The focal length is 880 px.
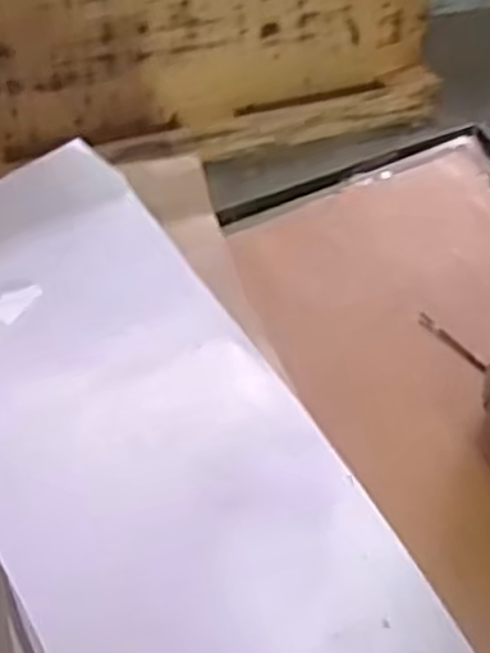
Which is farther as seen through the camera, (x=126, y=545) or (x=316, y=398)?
(x=316, y=398)

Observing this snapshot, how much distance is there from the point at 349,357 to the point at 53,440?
0.246m

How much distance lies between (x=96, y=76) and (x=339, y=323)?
126.5cm

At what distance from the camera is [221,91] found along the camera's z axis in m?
1.911

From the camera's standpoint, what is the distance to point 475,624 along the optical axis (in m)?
0.625

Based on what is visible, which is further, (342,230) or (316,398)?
(342,230)

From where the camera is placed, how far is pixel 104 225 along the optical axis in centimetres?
75.1

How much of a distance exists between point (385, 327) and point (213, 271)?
0.155m

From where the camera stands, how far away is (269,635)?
0.594 metres

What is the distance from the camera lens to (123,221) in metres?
0.757

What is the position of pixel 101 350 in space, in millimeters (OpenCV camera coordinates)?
(-113, 17, 699)

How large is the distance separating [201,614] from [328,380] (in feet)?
0.699

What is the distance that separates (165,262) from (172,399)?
131 millimetres

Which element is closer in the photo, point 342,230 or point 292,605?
point 292,605

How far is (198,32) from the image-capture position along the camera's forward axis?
179.1 centimetres

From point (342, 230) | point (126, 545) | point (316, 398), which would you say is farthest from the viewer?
point (342, 230)

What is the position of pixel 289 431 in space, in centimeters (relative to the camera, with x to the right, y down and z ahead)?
(3.5, 7.9, 68.9)

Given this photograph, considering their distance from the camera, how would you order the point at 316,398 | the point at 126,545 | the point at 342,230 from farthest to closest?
1. the point at 342,230
2. the point at 316,398
3. the point at 126,545

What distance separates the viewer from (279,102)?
6.475 ft

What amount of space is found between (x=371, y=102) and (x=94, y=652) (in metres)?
1.621

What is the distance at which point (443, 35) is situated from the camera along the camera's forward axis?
2.574m

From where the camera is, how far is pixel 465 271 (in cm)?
77.7

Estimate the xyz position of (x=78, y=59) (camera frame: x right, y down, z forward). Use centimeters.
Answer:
(-34.7, -56.0, 178.5)
